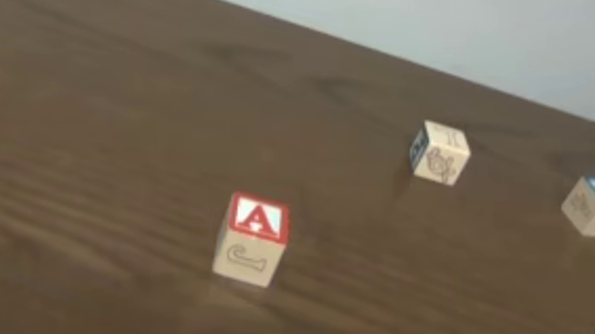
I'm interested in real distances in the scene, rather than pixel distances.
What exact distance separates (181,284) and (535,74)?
46.6cm

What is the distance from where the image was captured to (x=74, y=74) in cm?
43.4

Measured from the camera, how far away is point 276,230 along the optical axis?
1.099ft

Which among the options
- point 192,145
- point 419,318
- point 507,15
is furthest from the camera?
point 507,15

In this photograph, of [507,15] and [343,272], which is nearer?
[343,272]

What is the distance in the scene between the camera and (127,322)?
302 mm

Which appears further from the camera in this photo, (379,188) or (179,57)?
(179,57)

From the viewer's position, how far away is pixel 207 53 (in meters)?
0.52

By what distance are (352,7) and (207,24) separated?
5.95 inches

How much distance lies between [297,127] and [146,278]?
186 mm

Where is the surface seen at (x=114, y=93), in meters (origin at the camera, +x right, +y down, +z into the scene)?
(-0.119, -0.048, 0.434)

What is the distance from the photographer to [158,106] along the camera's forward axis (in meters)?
0.44

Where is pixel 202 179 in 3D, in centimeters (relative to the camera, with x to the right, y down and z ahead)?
(-5.5, 0.7, 39.5)

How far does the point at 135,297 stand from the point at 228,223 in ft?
0.18

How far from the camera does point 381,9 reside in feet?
2.08

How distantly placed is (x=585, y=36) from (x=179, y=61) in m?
0.39

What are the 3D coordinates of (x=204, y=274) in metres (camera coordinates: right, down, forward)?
(-0.046, 0.052, 0.340)

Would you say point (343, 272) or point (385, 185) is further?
point (385, 185)

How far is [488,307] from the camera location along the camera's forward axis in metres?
0.39

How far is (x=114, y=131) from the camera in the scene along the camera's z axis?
1.321ft

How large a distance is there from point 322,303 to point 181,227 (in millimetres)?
82

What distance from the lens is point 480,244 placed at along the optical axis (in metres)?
0.44

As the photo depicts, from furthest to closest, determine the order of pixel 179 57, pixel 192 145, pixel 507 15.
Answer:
pixel 507 15 > pixel 179 57 > pixel 192 145
